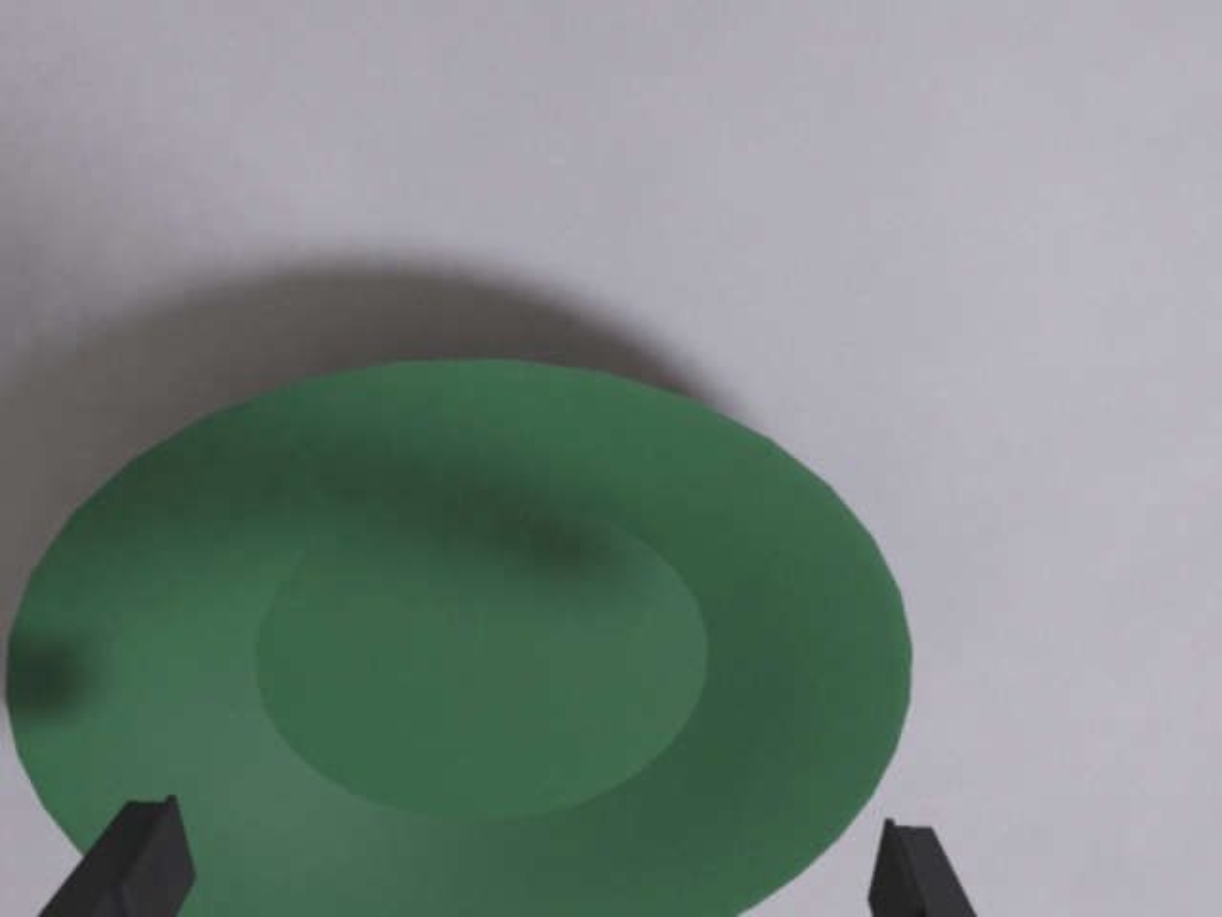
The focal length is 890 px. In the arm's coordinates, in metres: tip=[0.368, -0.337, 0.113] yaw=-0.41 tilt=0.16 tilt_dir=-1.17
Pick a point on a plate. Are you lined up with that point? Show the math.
Plate: pixel (466, 650)
Where the gripper would land: (526, 629)
Gap right in the image: about -0.011 m
Gap up in the image: about -0.005 m
Image right, in the arm's axes = (cos(yaw), sin(yaw)) = (cos(-0.41), sin(-0.41)) = (0.917, -0.399)
Image up, in the arm's axes = (-sin(yaw), cos(yaw)) = (0.399, 0.917)
Move = gap right * image right + gap up * image up = -0.011 * (0.917, -0.399) + (-0.005) * (0.399, 0.917) = (-0.012, 0.000) m
Goal = tip + move = (0.368, -0.337) + (-0.012, 0.000) = (0.356, -0.337) m
Distance to move = sqrt((-0.012)^2 + 0.000^2) = 0.012 m
Lined up (within 0.02 m)? 0.012 < 0.02, so yes
